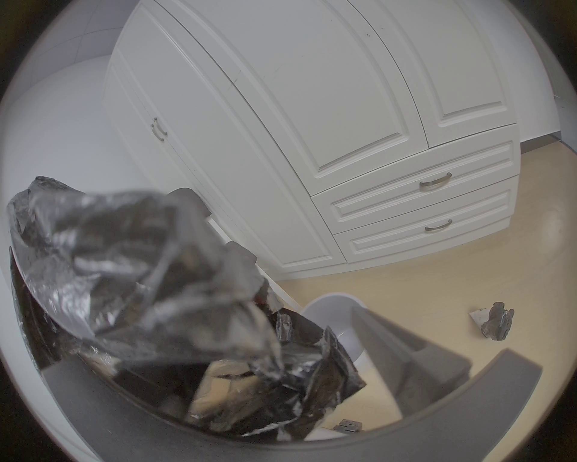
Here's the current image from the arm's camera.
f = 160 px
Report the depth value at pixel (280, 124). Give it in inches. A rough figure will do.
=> 16 inches
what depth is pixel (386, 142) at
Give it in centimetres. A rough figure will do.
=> 34 centimetres
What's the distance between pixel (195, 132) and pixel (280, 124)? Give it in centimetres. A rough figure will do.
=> 34 centimetres
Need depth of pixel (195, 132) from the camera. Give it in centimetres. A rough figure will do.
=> 47 centimetres
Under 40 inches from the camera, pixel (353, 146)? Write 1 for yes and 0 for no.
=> 1
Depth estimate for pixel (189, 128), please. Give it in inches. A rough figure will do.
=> 18 inches
